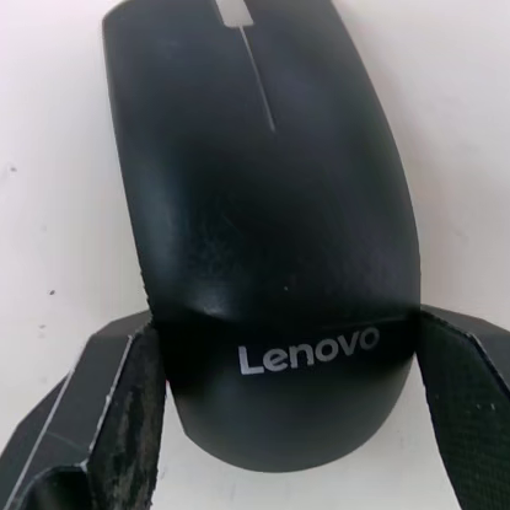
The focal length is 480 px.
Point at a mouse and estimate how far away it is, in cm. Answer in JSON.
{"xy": [272, 215], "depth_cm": 8.4}
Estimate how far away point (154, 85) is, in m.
0.093
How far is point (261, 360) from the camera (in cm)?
8.2
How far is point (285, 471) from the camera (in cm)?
9.2
